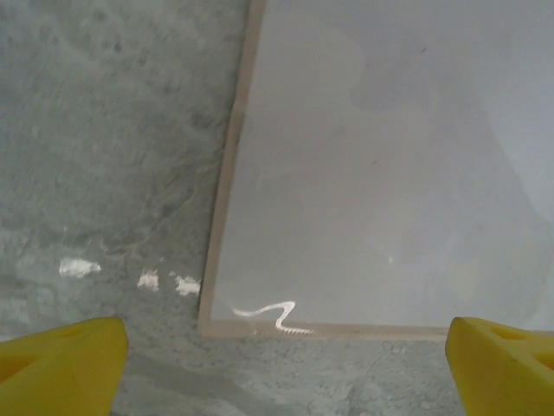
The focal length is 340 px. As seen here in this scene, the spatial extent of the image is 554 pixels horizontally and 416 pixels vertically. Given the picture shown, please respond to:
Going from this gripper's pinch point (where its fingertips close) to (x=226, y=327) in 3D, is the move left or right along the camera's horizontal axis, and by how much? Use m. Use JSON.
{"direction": "left", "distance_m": 0.026}

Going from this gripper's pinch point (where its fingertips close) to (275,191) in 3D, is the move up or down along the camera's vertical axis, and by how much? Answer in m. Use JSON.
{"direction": "up", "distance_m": 0.042}

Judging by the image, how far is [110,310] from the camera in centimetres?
13.5

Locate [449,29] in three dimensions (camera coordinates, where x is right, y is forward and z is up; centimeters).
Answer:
(7.0, 14.0, 7.4)

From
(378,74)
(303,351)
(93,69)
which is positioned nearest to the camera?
(93,69)

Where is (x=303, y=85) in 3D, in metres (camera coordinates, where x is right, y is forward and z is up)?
(0.009, 0.131, 0.048)

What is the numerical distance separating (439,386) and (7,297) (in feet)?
0.717

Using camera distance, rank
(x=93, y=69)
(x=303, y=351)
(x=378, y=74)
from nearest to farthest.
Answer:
(x=93, y=69) → (x=378, y=74) → (x=303, y=351)

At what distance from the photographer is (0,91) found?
0.108 metres

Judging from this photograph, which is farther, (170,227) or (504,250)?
(504,250)

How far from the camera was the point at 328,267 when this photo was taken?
0.155m

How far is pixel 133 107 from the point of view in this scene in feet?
0.390

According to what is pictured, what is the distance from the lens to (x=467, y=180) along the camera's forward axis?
16.2 centimetres

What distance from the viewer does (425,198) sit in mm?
158

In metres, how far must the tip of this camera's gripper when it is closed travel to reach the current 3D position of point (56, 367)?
0.053

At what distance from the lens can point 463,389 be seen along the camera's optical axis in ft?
0.280

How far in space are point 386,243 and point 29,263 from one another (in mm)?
146

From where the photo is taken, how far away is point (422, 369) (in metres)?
0.189

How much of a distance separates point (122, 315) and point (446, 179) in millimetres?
154

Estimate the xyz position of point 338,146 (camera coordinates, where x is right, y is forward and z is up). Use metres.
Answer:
(0.024, 0.141, 0.026)

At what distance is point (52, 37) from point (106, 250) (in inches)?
2.93

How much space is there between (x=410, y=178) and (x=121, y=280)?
0.427 feet

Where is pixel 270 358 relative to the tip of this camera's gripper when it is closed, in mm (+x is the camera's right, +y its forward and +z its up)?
(-6, 68, -36)

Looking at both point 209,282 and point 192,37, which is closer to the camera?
point 192,37

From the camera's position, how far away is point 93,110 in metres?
0.116

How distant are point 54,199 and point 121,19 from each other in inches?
2.61
